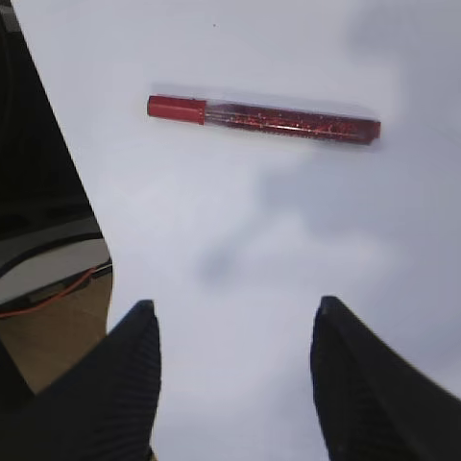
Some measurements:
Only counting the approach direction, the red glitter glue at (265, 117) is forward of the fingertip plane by 15.9 cm.
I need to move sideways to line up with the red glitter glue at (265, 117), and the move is 2.1 cm right.
